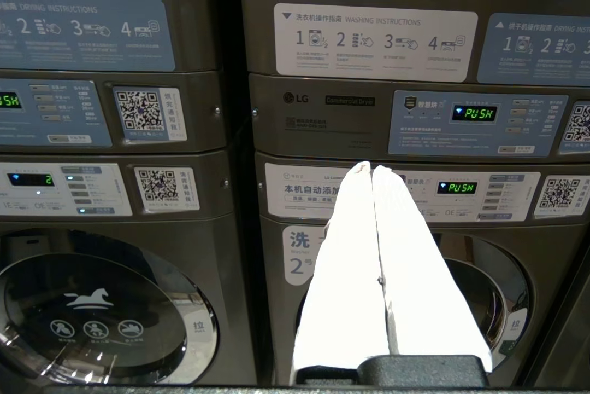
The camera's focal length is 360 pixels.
<question>Is a right pan the correct fix for the blue control panel reading PUSH at (446,123) being off-centre? Return JSON.</question>
<answer>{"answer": "yes"}</answer>
<question>If the arm adds an item to the right end of the row formed by the blue control panel reading PUSH at (446,123) and the blue sticker at (546,50), which one does it go next to, the blue control panel reading PUSH at (446,123) or the blue sticker at (546,50)? Return JSON.</question>
<answer>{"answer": "the blue sticker"}</answer>
<question>Viewing this photo on a small screen that starts at the top and scrolls down, which of the blue control panel reading PUSH at (446,123) or the blue sticker at (546,50) comes into view last? Return JSON.</question>
<answer>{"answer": "the blue control panel reading PUSH"}</answer>
<question>If y coordinates were measured upward from the bottom edge of the photo, which of the blue control panel reading PUSH at (446,123) or the blue sticker at (546,50) would have the smaller y? Return JSON.</question>
<answer>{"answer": "the blue control panel reading PUSH"}</answer>
<question>Taking x to grow rightward, would the offset dx = x_centre - x_object for the blue sticker at (546,50) be negative or positive? Return JSON.</question>
<answer>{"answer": "negative"}</answer>
